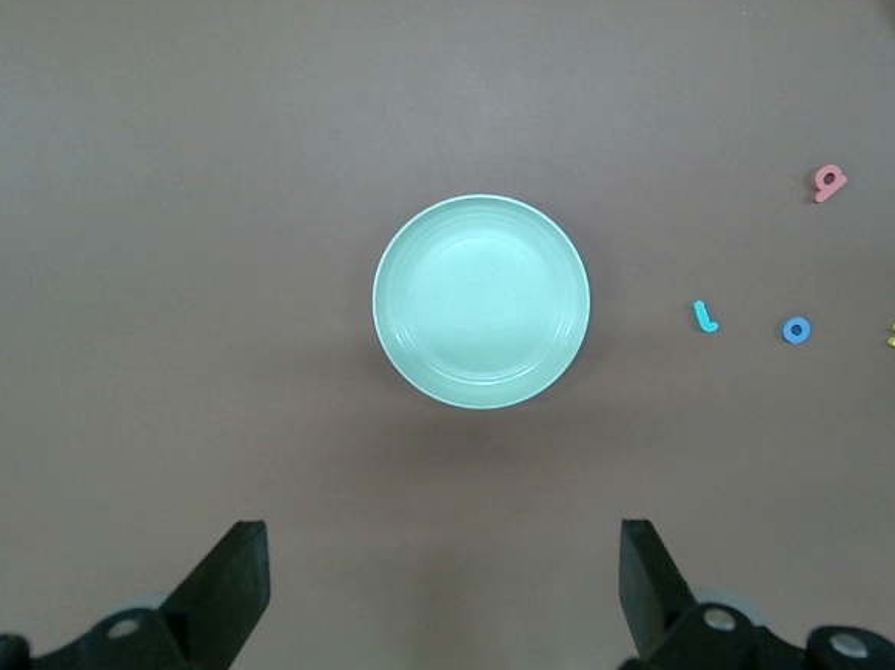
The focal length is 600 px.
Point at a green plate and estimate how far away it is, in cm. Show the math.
Position in the image: (481, 288)
Endpoints: (373, 301), (589, 301)
Size in the image = 589 - 373 = 216 px
Real size ≈ 19.7 cm
Distance = focal length * real size / size in the image = 600 * 19.7 / 216 = 54.7 cm
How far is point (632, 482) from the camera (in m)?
0.596
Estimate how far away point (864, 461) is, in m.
0.590
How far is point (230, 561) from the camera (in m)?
0.128
